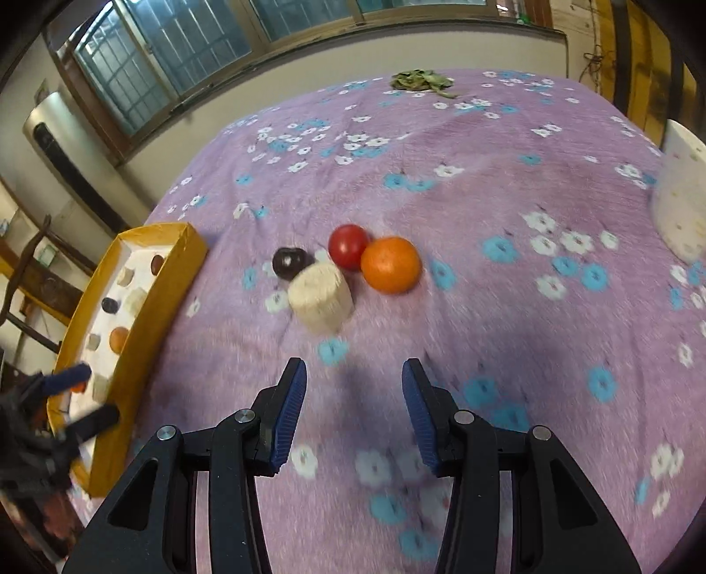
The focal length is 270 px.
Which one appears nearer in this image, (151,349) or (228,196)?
(151,349)

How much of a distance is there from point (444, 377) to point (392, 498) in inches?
2.77

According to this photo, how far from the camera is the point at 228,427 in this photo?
0.070 meters

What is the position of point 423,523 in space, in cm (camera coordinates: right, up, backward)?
(3.6, -11.3, -9.5)

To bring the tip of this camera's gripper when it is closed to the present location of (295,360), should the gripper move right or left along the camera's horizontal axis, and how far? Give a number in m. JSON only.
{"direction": "left", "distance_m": 0.025}

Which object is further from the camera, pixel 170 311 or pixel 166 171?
pixel 166 171

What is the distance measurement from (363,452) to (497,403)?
7.4 cm

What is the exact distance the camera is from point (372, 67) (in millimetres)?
833

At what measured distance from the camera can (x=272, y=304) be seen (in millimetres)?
194

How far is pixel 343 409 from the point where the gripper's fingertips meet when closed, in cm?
3.0

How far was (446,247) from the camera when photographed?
175mm

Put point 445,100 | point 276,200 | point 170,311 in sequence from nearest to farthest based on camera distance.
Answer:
point 170,311 < point 276,200 < point 445,100

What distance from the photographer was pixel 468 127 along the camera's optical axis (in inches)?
9.83

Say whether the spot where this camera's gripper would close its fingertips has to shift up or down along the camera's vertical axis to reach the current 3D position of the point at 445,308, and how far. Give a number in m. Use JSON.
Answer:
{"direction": "up", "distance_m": 0.028}

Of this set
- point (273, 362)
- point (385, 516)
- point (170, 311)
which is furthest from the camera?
point (170, 311)

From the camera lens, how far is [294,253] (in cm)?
18.9

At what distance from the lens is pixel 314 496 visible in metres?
0.117

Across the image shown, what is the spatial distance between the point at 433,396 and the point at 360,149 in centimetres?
27.6

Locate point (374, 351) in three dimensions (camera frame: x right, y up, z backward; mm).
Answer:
(14, -33, -154)

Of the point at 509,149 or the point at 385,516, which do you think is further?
the point at 509,149

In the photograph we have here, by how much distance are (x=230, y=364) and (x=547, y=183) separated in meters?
0.299

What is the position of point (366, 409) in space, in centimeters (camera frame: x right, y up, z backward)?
(0.8, -6.2, -13.7)

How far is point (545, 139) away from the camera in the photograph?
209 millimetres

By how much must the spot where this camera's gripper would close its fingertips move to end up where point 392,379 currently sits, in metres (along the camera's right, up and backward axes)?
(0.021, -0.010, -0.013)

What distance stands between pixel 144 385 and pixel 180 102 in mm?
1673

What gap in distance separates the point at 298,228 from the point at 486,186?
167 millimetres

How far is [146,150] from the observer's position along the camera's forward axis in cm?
118.6
